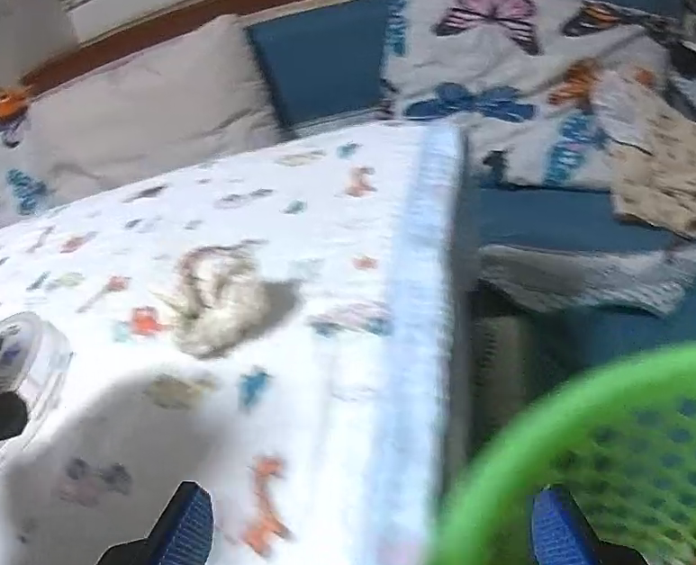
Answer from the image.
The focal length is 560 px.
Input: Which of point (104,177) or point (665,117) is the shorter distance from the camera? Answer in JSON.
Output: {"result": "point (665,117)"}
Input: Of point (3,166) and point (302,470), which is a longer way from the camera? Answer in JSON.
Output: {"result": "point (3,166)"}
Input: From where this photo was taken, how far away is point (378,348) (metres)? Answer in JSON.
Output: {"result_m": 0.286}
Input: What's the z-distance of point (285,304) from the camera (metres)? Answer in JSON.
Output: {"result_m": 0.338}
